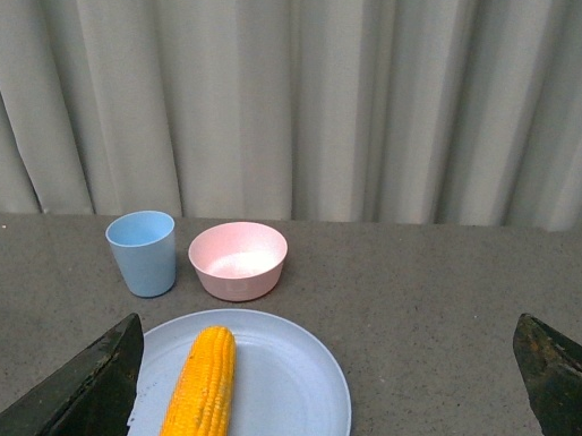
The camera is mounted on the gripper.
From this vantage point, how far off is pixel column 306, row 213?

71.9 centimeters

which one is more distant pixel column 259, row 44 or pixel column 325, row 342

pixel column 259, row 44

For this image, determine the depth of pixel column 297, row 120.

65.0 centimeters

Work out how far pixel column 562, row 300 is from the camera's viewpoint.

53.6 centimeters

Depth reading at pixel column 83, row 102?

63.1 centimeters

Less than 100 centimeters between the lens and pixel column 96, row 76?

yes

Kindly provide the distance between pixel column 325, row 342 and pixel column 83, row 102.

46.9 centimeters

